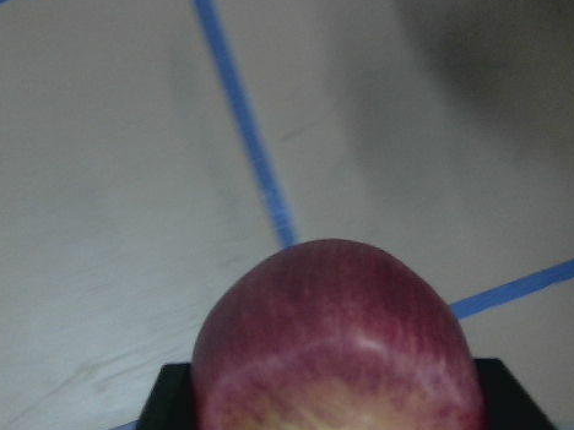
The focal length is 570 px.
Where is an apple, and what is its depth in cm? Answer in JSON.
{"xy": [331, 362], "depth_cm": 11.9}
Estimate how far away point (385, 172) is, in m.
0.29
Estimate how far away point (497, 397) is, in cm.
13.0
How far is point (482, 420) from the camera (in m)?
0.13
